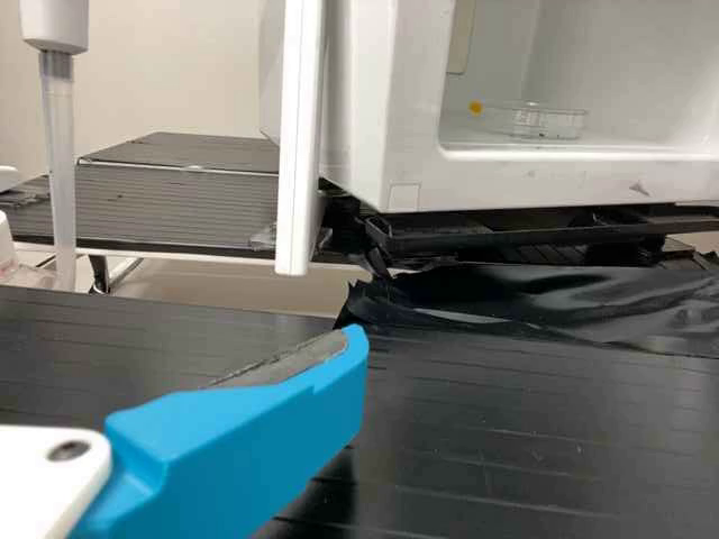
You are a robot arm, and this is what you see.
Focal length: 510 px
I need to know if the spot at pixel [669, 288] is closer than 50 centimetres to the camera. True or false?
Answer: true
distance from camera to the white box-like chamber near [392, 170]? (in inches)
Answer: 11.2 inches
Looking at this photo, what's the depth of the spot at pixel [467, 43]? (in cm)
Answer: 54.7 centimetres
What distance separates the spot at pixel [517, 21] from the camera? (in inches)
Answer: 21.5 inches
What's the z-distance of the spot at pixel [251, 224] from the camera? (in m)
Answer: 0.403 metres
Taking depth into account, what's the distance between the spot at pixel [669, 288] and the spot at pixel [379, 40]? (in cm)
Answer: 26.5 centimetres
